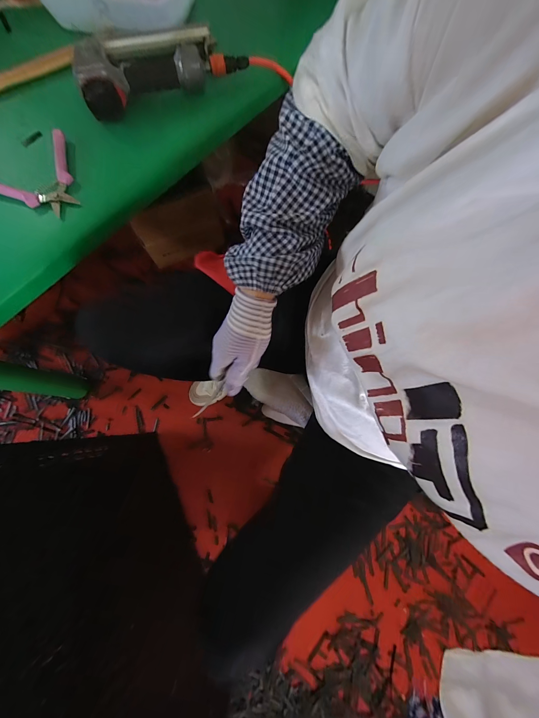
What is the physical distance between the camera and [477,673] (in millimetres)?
183

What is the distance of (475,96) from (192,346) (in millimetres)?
367

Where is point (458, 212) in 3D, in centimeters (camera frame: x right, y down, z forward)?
(11.0, -8.6, 15.9)

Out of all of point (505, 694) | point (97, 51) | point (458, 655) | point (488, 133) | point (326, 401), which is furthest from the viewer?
point (97, 51)

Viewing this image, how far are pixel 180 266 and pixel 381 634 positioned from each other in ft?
3.858

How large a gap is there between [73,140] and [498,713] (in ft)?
2.526

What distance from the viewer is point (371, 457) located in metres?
0.366

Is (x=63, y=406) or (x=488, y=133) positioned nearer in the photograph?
(x=488, y=133)

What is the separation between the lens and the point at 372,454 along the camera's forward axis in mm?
364

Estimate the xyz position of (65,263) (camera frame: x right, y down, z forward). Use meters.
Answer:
(-0.309, -0.145, 0.411)

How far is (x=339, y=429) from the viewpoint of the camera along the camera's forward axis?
1.236ft

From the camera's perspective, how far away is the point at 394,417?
0.812 feet

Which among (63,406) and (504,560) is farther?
(63,406)

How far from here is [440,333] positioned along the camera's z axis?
0.184 meters

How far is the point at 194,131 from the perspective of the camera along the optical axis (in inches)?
18.82

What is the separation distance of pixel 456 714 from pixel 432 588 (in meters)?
0.736

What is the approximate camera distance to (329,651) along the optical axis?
677mm

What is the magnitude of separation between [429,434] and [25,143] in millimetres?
703

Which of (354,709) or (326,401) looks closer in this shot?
(326,401)

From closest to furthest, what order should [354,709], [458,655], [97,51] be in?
[458,655], [97,51], [354,709]

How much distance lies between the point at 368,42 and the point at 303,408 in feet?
1.564

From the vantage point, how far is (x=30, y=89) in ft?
1.462

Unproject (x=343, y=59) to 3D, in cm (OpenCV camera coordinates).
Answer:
(5.9, -23.9, 21.6)
